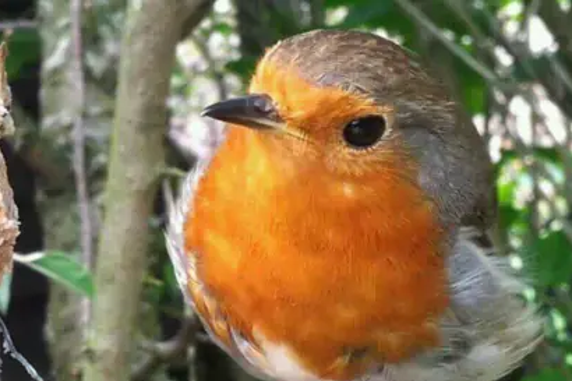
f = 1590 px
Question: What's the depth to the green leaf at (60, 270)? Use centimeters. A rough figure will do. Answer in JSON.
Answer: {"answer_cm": 42}

